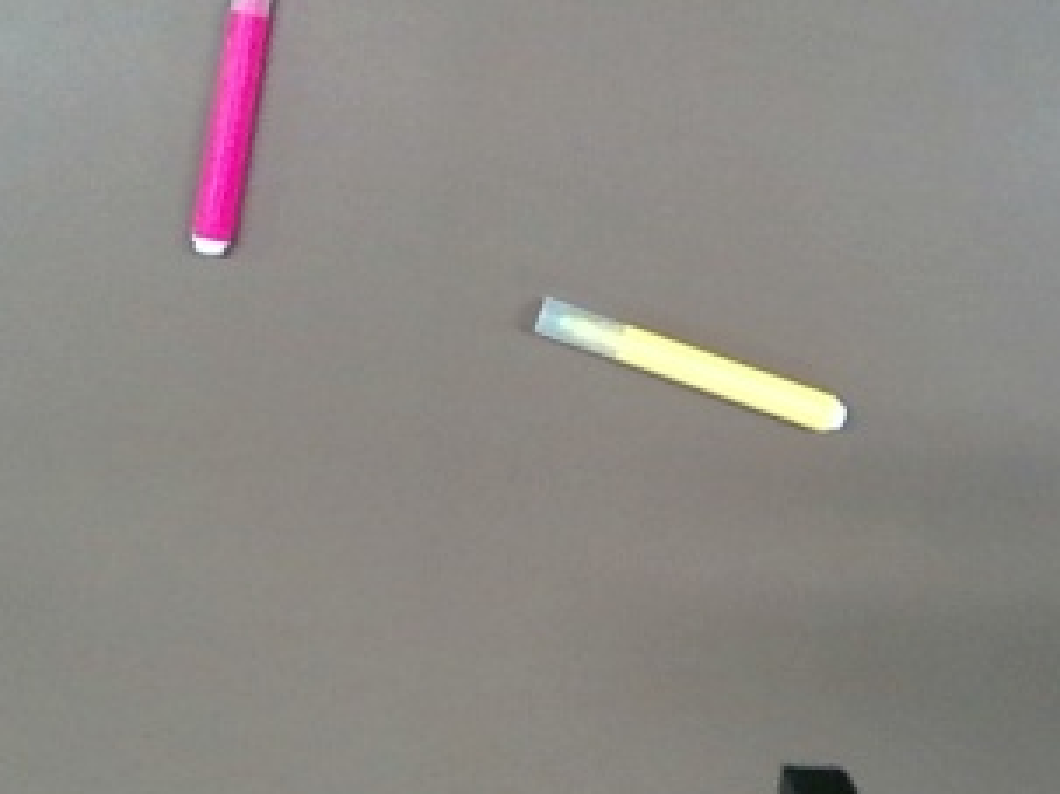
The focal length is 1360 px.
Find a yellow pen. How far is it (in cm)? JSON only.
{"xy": [571, 327], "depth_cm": 56.2}
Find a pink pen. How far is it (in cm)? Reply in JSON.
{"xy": [215, 215], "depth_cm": 55.1}
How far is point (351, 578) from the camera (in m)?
0.58
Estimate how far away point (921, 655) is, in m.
0.58
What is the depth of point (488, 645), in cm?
58.0
